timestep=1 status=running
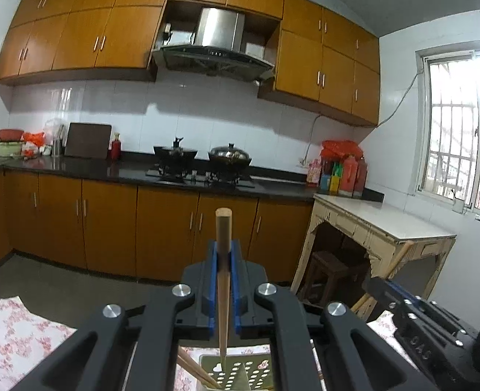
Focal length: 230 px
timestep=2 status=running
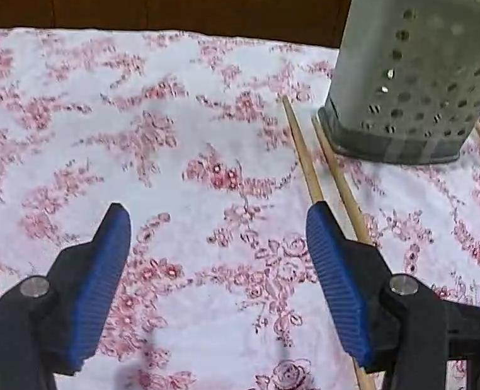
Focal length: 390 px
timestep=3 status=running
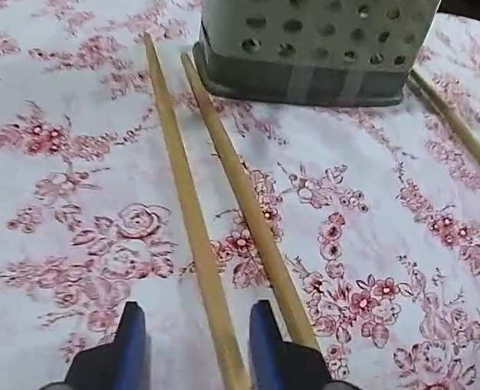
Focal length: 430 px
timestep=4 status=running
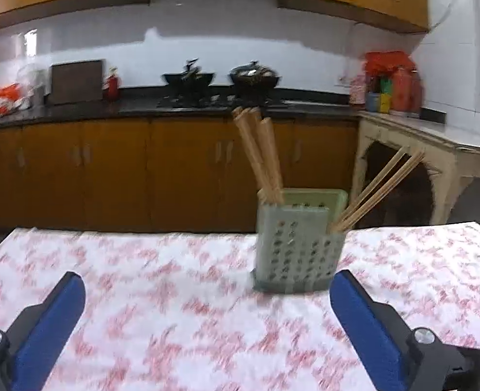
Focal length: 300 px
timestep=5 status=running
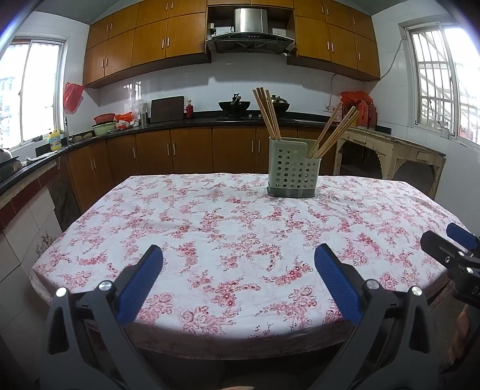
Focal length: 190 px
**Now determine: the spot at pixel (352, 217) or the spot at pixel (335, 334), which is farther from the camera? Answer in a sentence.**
The spot at pixel (352, 217), it's more distant.

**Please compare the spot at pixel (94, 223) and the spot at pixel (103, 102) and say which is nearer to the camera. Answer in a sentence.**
That would be the spot at pixel (94, 223).

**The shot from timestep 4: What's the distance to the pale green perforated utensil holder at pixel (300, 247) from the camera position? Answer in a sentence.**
I'd estimate 0.40 m.

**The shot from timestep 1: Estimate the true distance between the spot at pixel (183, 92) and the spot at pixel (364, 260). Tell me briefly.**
About 1.88 m, straight-line.

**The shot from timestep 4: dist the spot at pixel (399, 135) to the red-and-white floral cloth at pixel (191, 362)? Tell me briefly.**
About 1.30 m.

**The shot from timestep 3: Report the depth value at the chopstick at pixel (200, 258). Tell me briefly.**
Close to 0.15 m.

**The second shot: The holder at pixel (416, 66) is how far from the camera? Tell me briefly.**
0.23 m.

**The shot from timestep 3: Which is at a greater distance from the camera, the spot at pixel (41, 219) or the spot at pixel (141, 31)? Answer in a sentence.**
The spot at pixel (141, 31), it's more distant.

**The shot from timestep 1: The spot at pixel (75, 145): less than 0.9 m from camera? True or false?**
False

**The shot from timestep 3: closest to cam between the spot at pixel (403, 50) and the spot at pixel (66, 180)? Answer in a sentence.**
The nearer one is the spot at pixel (66, 180).

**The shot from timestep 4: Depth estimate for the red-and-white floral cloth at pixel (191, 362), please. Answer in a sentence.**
The depth is 0.30 m.

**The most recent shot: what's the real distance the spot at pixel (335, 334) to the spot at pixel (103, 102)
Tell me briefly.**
Estimated: 3.01 m.

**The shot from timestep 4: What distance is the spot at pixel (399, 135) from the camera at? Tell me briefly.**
Roughly 1.22 m from the viewpoint.

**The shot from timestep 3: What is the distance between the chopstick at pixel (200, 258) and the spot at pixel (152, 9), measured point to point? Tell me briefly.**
Somewhere around 0.21 m.

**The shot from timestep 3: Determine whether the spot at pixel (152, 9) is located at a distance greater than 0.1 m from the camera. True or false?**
True

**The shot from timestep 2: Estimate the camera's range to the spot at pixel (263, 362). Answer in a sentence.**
The camera is 0.18 m from the spot at pixel (263, 362).

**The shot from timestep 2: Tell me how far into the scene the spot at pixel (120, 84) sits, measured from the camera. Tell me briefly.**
0.31 m, roughly.

